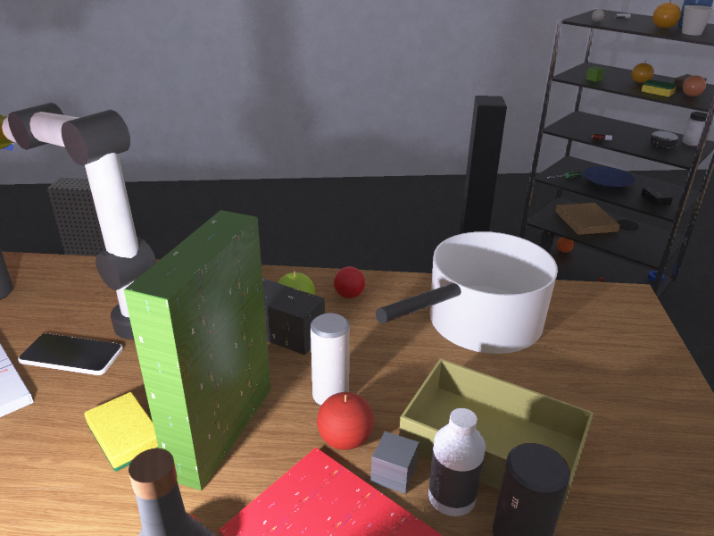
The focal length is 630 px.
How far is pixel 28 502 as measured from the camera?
0.755 meters

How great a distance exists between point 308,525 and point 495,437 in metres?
0.284

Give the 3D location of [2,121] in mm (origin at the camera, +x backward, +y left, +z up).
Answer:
(-1066, 604, 250)

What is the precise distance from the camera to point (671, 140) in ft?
7.045

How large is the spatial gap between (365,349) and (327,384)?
152mm

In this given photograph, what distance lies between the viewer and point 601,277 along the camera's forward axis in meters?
2.490

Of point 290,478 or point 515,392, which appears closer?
point 290,478

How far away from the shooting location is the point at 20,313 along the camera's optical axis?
42.42 inches

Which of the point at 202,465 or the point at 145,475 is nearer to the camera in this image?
the point at 145,475

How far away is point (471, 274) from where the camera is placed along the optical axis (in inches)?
45.28

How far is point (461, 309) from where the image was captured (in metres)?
0.981

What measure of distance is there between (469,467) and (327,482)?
0.181 meters

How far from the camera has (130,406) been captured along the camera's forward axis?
85.7 centimetres

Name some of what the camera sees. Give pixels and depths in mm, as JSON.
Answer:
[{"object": "bottle", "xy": [456, 464], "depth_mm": 701}, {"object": "box", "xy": [203, 342], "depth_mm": 704}, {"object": "can", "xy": [531, 491], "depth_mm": 639}, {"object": "pot", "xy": [481, 310], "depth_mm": 963}]

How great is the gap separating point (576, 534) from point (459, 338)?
0.356 meters

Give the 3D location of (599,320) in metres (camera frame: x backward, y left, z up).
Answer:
(-1.085, -0.420, -0.091)

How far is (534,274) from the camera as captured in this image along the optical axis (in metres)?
1.092

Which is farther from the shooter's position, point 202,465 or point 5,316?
point 5,316
